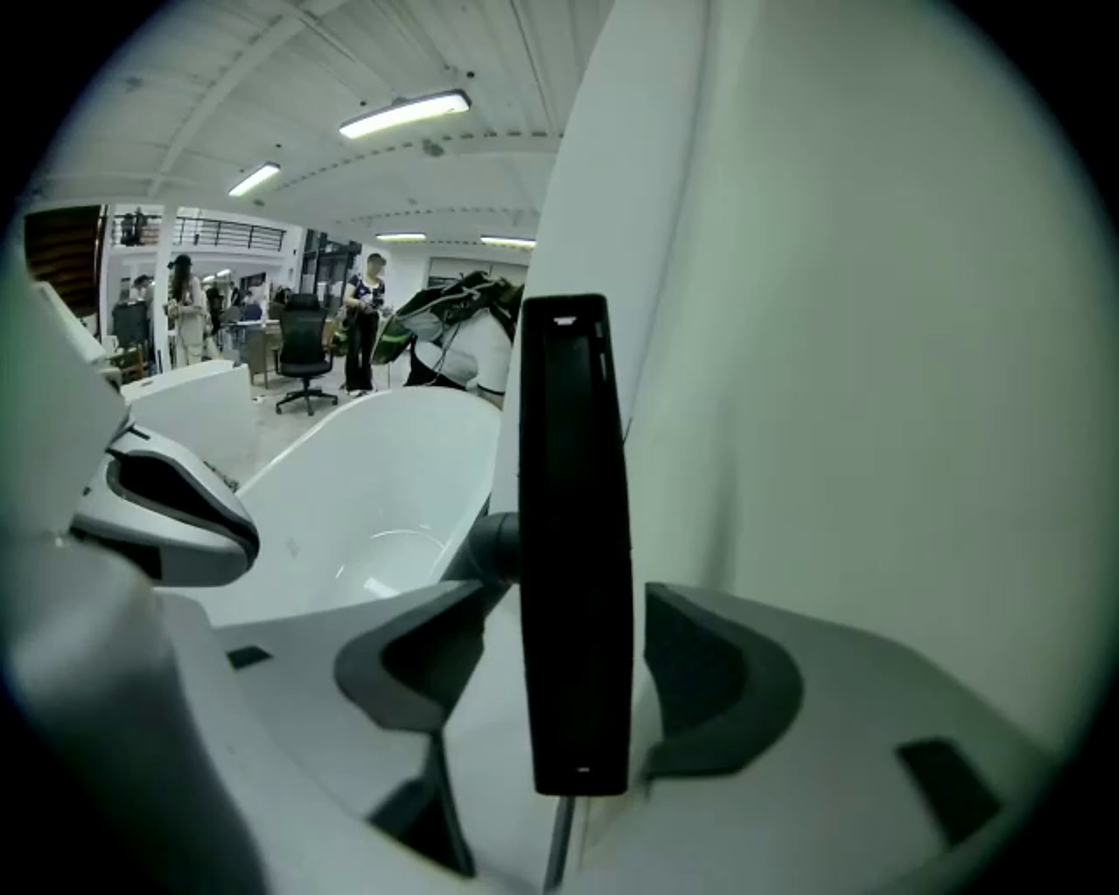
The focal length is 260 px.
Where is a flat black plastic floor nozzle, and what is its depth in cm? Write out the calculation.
Position in the image: (574, 544)
Edges: (521, 545), (630, 545)
Size in pixels = 630 - 521 = 109 px
True size ≈ 4.2 cm
Distance from the camera = focal length · true size / size in pixels = 260 · 4.2 / 109 = 10.0 cm
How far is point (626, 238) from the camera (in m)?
0.300
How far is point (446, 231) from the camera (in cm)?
350.4
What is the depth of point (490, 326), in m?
0.977
